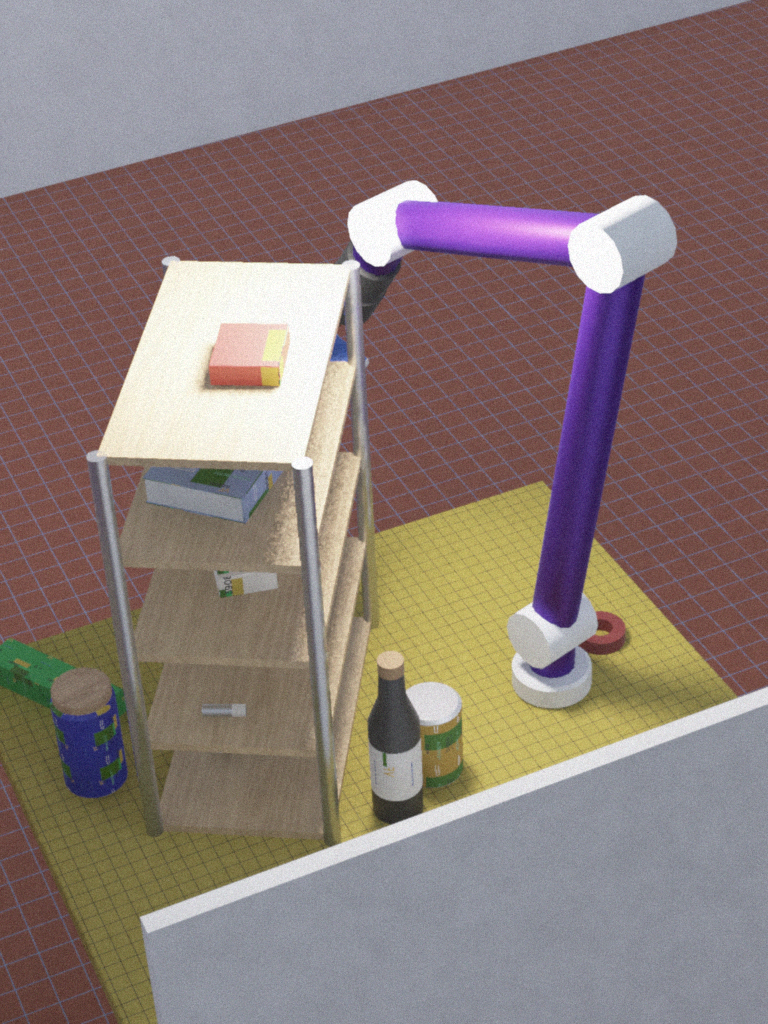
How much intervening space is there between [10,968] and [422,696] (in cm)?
107.1

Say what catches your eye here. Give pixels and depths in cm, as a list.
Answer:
- bottle (394, 745): 230.2 cm

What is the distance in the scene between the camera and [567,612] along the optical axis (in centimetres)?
244.9

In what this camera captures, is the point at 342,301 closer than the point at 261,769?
Yes

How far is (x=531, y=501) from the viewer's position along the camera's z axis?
2.865 m

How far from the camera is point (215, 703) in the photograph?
234.8 centimetres

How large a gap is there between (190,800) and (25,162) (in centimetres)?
299.2

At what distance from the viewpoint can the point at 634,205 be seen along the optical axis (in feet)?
6.847

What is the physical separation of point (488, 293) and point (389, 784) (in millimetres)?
2440

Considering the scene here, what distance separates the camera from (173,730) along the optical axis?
2.315m

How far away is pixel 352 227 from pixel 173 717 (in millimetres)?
606

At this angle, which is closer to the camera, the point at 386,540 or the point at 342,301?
the point at 342,301

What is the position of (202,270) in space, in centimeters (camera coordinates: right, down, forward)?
(-20.9, -27.8, 234.5)

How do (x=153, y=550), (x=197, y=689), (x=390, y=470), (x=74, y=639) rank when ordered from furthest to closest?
1. (x=390, y=470)
2. (x=74, y=639)
3. (x=197, y=689)
4. (x=153, y=550)

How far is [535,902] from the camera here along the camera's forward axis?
195.8 cm

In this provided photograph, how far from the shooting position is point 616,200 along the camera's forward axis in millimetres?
4949

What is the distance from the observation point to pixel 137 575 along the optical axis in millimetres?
3872

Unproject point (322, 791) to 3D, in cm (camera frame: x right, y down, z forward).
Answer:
(-7.0, 31.6, 230.6)
